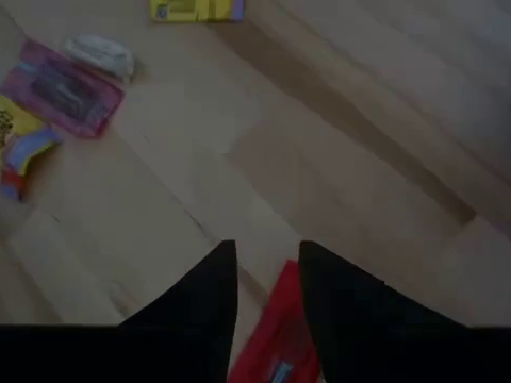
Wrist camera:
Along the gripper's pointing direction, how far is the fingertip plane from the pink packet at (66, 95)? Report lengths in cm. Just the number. 20.7
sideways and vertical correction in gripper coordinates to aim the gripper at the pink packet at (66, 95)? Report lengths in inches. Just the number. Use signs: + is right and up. -6.2, 1.3
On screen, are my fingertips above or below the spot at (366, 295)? above
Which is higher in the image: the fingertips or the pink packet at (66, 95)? the pink packet at (66, 95)
